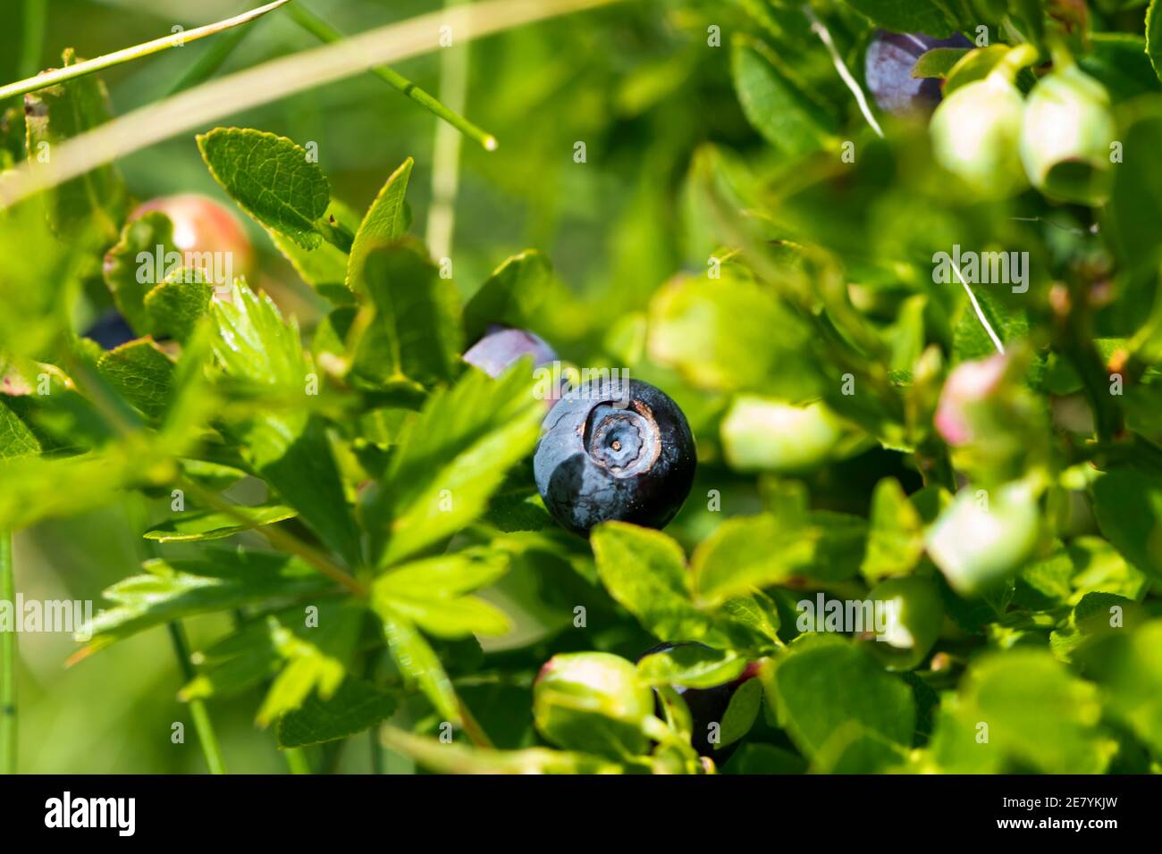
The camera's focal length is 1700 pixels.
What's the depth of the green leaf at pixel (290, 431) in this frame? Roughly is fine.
8 centimeters
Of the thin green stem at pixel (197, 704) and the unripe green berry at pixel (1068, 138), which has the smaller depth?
the unripe green berry
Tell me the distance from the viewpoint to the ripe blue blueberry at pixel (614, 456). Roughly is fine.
8 centimeters
